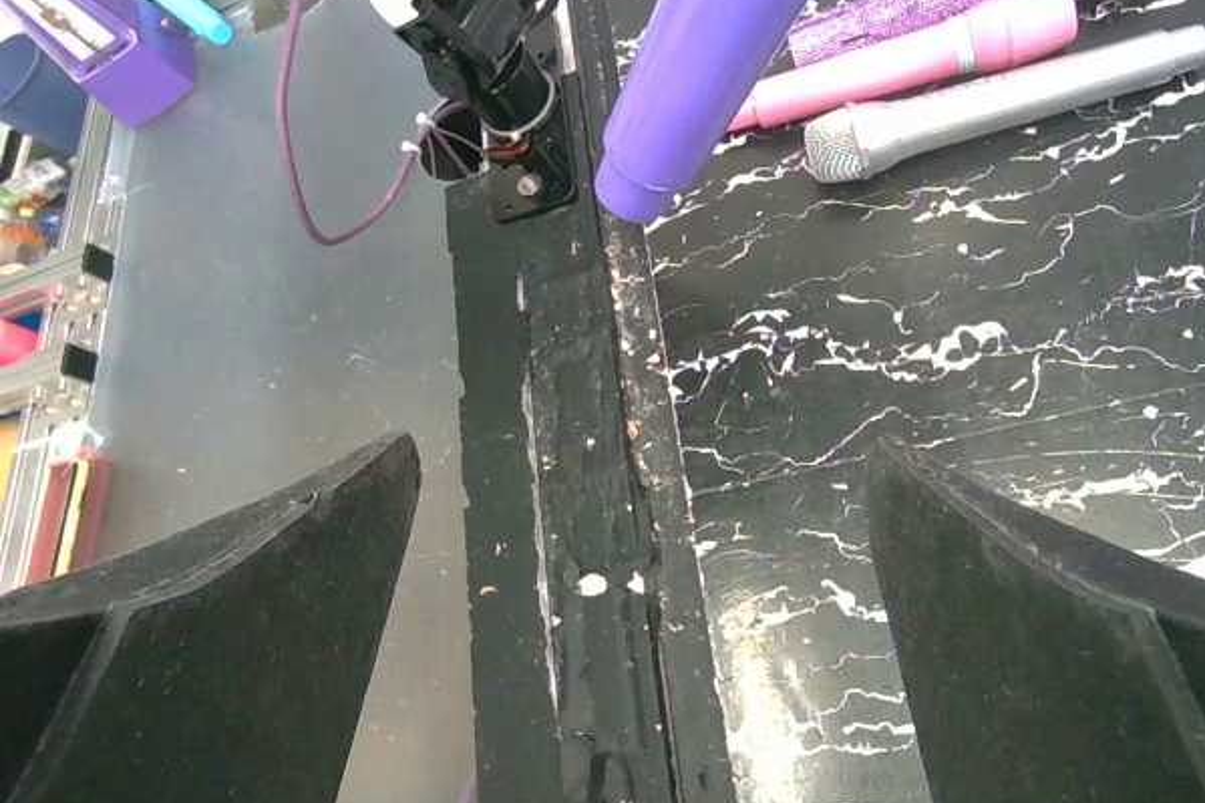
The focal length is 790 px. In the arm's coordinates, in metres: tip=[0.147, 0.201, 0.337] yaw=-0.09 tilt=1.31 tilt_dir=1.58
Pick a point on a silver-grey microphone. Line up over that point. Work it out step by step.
Silver-grey microphone: pixel (855, 139)
Spot straight below the gripper: (836, 617)
Error right in the image ≈ 0.043 m
Error up in the image ≈ 0.271 m
Image right, in the arm's axes = (cos(yaw), sin(yaw)) = (cos(-0.09), sin(-0.09)) = (0.996, -0.090)
Image up, in the arm's axes = (-sin(yaw), cos(yaw)) = (0.090, 0.996)
Move = error right × image right + error up × image up = 0.043 × (0.996, -0.090) + 0.271 × (0.090, 0.996) = (0.067, 0.266) m
Target = tip + move = (0.147, 0.201) + (0.067, 0.266) = (0.214, 0.467) m
Distance to move = √(0.067² + 0.266²) = 0.274 m
Lined up before moving (within 0.02 m)? 0.274 ≥ 0.02, so no
